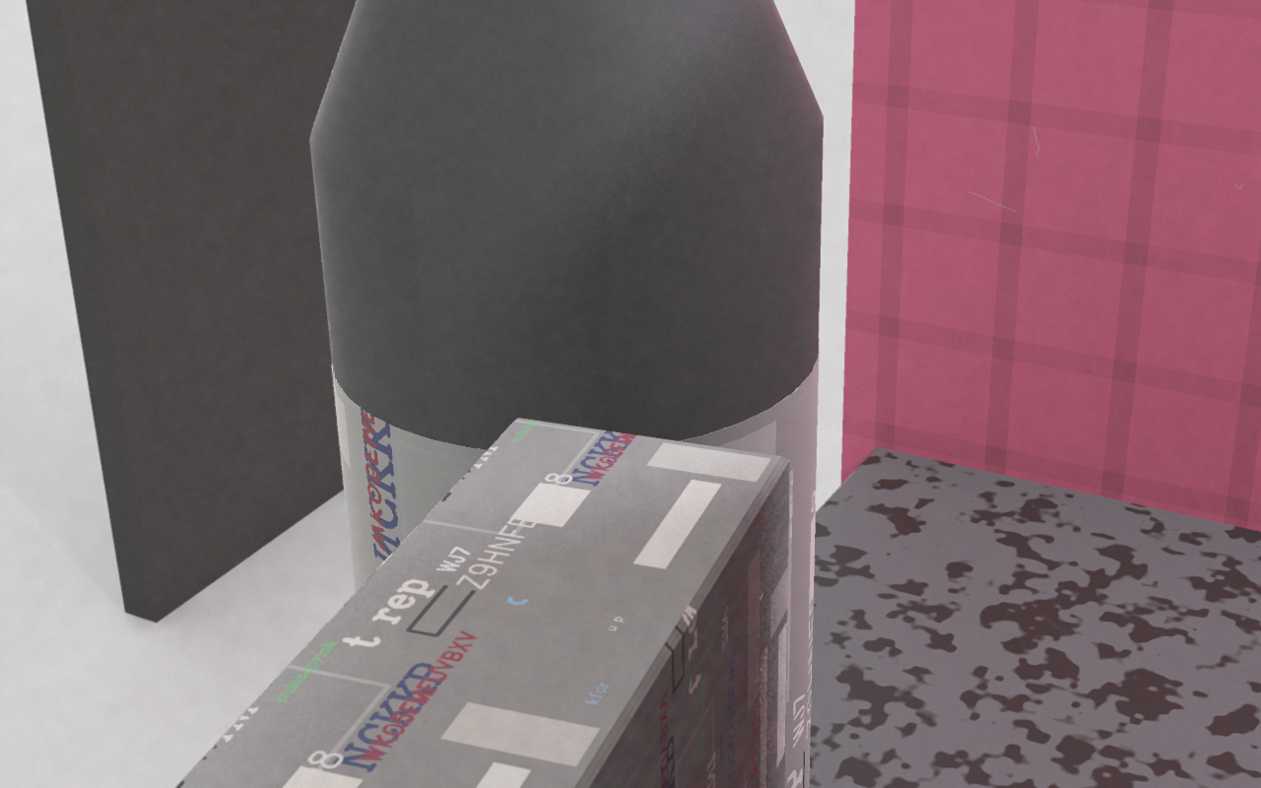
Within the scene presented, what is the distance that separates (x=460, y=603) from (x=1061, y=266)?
374 millimetres

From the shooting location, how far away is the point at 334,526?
7.272 feet

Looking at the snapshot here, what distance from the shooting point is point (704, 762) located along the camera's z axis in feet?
0.658

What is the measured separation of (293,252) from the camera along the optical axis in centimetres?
211.3

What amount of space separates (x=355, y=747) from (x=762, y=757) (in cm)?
7.0

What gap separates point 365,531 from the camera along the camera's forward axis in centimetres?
28.9

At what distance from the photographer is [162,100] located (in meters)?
1.881

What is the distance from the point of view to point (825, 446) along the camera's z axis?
2.371m

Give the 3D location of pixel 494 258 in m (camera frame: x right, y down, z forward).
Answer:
(-0.018, -0.018, 0.252)

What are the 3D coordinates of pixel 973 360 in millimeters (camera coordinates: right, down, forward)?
(101, -10, 559)

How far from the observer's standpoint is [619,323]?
10.05 inches

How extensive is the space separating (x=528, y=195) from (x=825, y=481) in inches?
81.14

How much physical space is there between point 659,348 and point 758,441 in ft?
0.084

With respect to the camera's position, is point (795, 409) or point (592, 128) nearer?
point (592, 128)

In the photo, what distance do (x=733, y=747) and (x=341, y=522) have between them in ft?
6.715

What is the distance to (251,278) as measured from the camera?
2058 mm

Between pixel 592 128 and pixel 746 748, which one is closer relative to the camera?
pixel 746 748

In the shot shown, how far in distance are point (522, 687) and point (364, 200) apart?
10.1 cm

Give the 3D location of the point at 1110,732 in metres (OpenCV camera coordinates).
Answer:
(0.115, 0.081, 0.452)

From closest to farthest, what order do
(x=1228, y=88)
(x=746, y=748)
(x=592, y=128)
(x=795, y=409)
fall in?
(x=746, y=748) < (x=592, y=128) < (x=795, y=409) < (x=1228, y=88)

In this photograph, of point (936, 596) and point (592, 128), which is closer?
point (592, 128)

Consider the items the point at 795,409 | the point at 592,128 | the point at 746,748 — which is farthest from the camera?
the point at 795,409

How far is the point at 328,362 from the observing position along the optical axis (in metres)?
2.212
